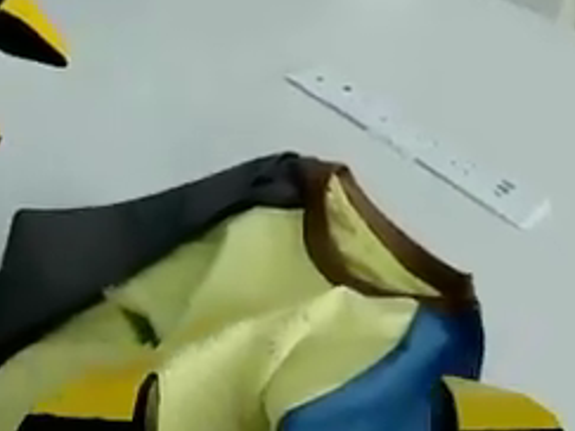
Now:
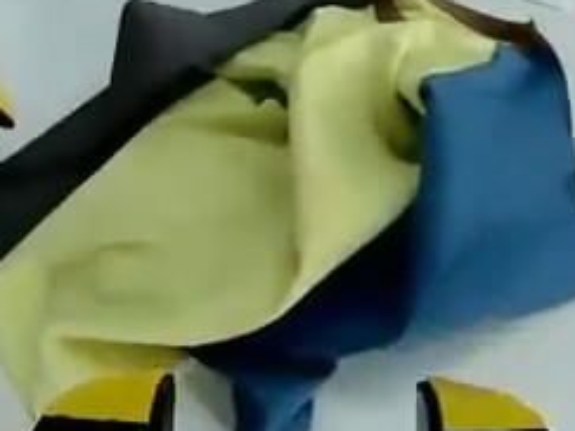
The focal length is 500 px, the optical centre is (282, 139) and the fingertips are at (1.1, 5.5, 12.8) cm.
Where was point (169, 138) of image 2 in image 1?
[41, 372]
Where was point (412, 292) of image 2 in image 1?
out of view
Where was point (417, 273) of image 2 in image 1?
out of view
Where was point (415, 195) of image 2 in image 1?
out of view
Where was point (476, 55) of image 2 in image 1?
[379, 345]
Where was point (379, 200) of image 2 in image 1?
out of view
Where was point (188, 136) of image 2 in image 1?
[59, 375]
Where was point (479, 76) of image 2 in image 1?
[362, 387]
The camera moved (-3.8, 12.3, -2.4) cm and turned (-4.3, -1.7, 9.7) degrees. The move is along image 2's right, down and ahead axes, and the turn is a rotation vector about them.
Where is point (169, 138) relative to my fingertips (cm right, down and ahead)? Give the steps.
Same point in image 1: (41, 372)
Lens distortion: too large to triangulate
Depth ≈ 24.8 cm
Right of the camera = (x - centre x) · depth / focal length = (169 - 282) · 24.8 / 500 = -5.6 cm
Down from the camera = (y - centre y) · depth / focal length = (138 - 139) · 24.8 / 500 = 0.0 cm
Offset = (right, down, depth) - fingertips = (-5.6, 0.0, 24.8) - (1.1, 5.5, 12.8) = (-6.7, -5.5, 12.0) cm
Between the fingers? no
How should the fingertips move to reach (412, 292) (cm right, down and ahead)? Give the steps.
Same point in image 1: out of view, so can't triangulate
Depth ≈ 14.7 cm
Right of the camera ≈ 4.0 cm
Down from the camera ≈ 4.7 cm
Offset = (right, down, depth) - fingertips = (4.0, 4.7, 14.7) - (1.1, 5.5, 12.8) = (2.9, -0.8, 1.9) cm
Between the fingers? no
